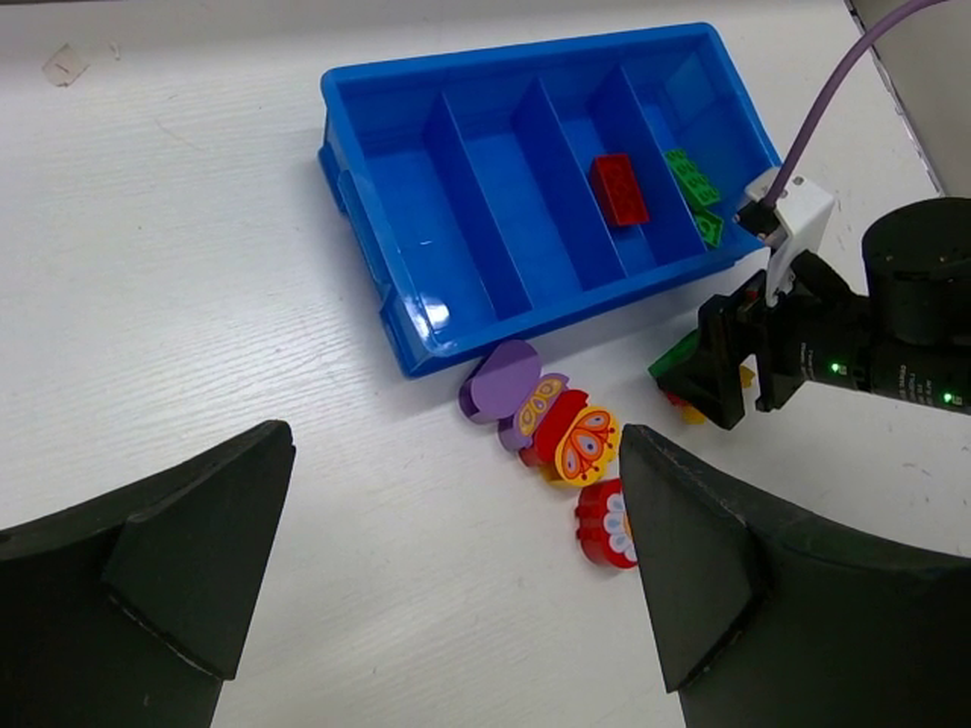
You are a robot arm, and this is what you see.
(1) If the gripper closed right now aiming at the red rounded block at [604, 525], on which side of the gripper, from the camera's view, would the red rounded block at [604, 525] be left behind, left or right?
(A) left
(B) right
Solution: (B)
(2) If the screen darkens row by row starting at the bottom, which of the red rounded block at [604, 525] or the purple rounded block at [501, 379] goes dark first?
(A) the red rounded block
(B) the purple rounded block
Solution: (A)
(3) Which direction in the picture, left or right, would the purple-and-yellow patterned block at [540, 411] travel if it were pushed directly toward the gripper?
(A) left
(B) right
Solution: (A)
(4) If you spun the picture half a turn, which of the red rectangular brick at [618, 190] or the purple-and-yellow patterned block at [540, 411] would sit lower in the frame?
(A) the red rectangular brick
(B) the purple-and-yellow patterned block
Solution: (A)
